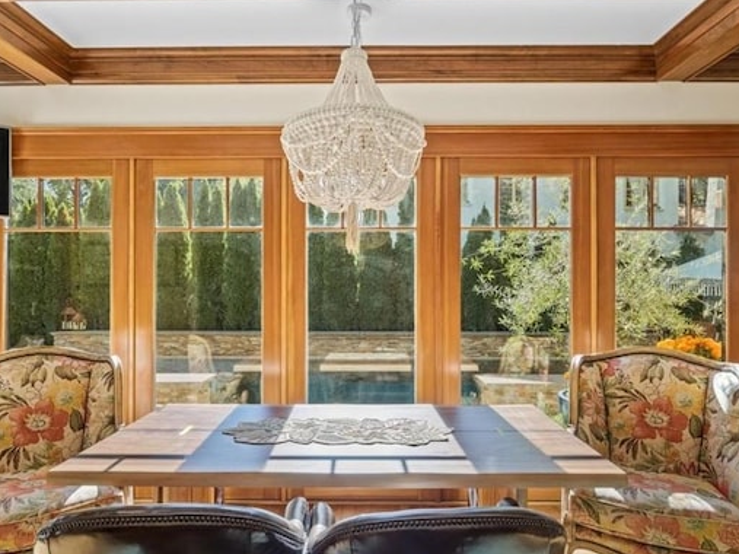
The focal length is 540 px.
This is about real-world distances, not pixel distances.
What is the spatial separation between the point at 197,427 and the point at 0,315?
6.40 feet

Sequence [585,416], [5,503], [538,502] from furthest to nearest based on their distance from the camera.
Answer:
[538,502], [585,416], [5,503]

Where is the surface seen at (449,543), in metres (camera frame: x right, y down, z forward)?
(0.14, 0.48, 0.97)

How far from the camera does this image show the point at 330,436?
2109 millimetres

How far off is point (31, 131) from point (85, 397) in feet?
5.75

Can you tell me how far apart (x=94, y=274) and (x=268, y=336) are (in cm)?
117

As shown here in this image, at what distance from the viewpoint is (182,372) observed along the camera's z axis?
11.0ft

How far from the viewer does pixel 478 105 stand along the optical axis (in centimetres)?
329

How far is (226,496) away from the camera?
319 centimetres

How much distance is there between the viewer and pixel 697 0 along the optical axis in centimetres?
262

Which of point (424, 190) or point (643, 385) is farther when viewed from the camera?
point (424, 190)

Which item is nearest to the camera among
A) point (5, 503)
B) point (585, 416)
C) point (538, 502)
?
point (5, 503)

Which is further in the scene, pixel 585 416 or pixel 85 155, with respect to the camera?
pixel 85 155

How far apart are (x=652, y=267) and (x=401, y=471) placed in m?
2.36

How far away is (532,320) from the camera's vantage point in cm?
334

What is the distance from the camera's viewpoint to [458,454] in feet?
6.31

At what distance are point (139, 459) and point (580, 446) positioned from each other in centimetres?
160

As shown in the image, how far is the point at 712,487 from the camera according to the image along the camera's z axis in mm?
2311

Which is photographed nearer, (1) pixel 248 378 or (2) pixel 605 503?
(2) pixel 605 503

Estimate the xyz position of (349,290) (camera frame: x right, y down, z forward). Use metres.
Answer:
(-0.13, 0.09, 3.35)

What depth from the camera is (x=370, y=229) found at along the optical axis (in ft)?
10.9

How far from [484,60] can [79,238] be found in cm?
270

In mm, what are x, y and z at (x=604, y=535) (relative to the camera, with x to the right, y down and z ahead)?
(933, 1031, 2142)
